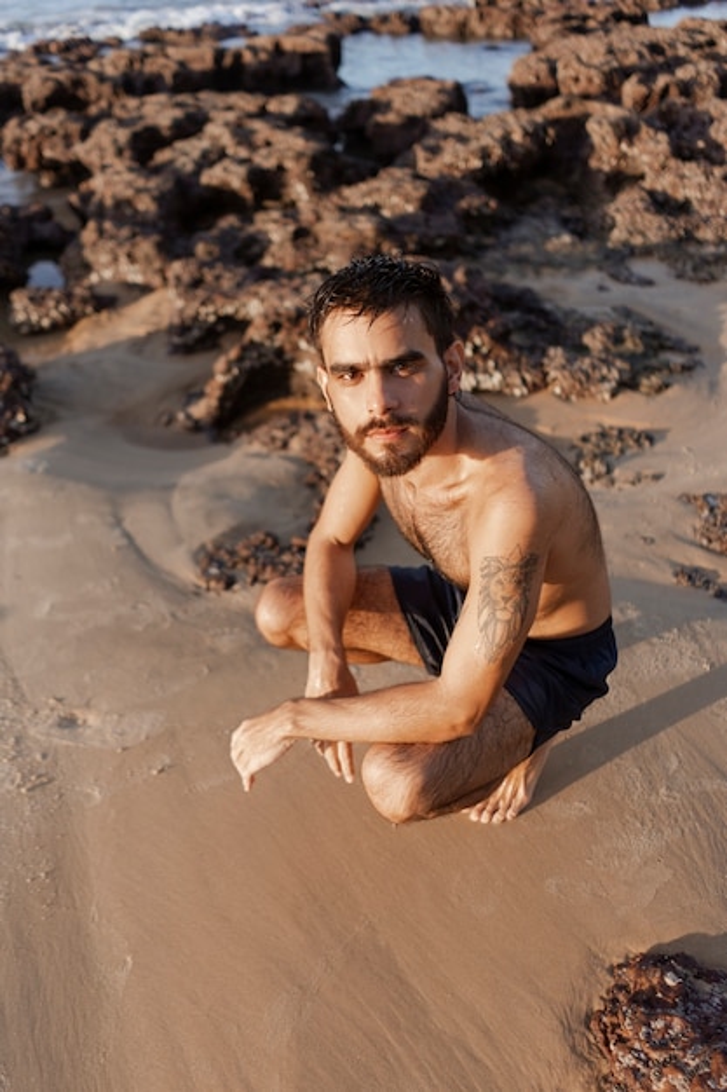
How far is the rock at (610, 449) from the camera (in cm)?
447.7
